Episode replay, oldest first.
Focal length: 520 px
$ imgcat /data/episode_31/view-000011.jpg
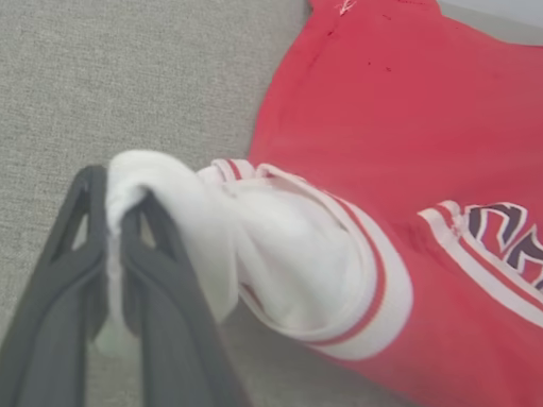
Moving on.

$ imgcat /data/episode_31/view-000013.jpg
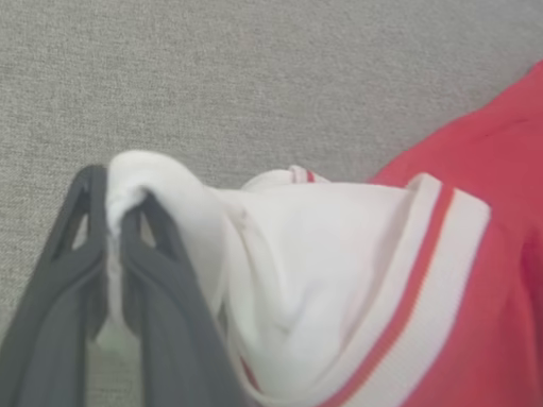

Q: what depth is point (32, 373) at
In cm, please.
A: 6 cm
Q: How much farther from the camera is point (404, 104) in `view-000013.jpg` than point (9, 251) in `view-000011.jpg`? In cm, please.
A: 12 cm
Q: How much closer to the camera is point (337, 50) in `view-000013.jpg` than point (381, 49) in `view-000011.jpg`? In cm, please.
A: 5 cm
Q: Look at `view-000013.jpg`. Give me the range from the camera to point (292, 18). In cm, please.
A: 30 cm
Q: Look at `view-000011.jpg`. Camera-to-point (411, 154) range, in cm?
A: 28 cm
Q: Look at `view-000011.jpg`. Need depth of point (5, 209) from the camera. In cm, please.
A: 18 cm
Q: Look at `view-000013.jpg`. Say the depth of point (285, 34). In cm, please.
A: 29 cm
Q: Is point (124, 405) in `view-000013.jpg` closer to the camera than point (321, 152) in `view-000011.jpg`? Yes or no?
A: yes
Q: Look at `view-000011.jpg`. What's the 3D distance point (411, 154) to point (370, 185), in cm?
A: 4 cm
